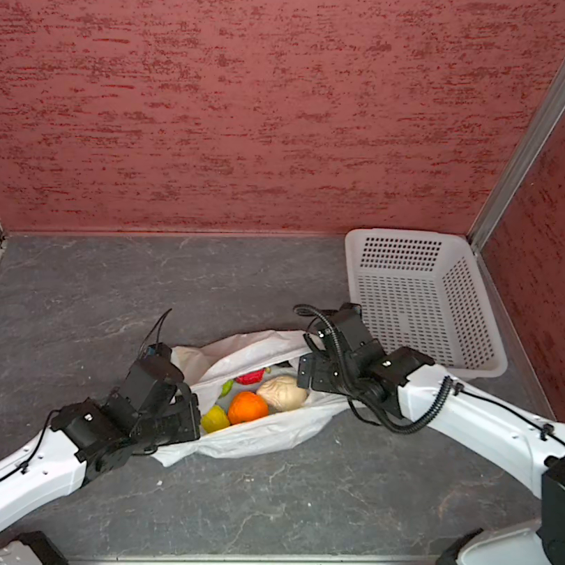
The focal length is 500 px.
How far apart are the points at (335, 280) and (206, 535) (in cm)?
61.2
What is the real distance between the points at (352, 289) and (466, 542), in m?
0.48
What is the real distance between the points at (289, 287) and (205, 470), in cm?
45.7
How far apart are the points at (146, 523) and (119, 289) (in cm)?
50.4
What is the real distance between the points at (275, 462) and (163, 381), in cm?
37.5
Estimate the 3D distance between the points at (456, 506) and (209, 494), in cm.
41.5
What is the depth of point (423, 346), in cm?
103.5
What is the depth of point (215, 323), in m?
1.09
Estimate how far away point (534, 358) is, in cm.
107.4
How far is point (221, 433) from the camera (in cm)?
77.1
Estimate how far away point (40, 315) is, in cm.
108.7
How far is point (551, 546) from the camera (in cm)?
48.0
